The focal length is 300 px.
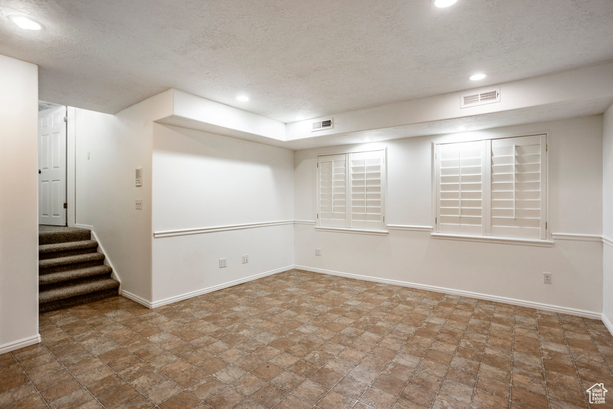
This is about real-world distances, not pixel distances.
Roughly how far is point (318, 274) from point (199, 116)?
10.7ft

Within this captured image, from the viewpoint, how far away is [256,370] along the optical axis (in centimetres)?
234

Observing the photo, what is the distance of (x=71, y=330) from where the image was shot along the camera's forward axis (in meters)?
3.05

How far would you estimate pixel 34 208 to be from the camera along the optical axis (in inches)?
110

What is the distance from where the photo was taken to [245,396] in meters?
2.04

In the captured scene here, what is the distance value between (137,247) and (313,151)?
129 inches

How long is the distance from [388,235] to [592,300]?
2.45 meters

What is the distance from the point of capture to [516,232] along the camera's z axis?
3.84 m

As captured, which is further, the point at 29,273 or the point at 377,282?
the point at 377,282

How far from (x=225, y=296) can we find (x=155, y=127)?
237 cm

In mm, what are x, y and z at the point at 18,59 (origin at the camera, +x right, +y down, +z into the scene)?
(-2558, -1288, 2672)

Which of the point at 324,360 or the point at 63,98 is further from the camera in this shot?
the point at 63,98

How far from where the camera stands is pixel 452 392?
81.7 inches

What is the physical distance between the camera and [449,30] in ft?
7.38

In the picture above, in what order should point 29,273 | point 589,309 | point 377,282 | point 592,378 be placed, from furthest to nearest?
point 377,282
point 589,309
point 29,273
point 592,378

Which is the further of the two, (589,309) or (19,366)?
(589,309)

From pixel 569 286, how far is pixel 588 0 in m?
3.08

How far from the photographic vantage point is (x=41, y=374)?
89.9 inches

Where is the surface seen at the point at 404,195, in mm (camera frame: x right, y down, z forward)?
(1521, -139, 4641)

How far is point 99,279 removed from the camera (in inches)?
166

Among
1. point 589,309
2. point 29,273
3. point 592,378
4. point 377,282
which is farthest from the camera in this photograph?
point 377,282

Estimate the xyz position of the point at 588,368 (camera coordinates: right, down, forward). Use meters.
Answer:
(2.22, 1.29, 2.37)

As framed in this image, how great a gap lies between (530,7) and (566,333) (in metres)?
3.00
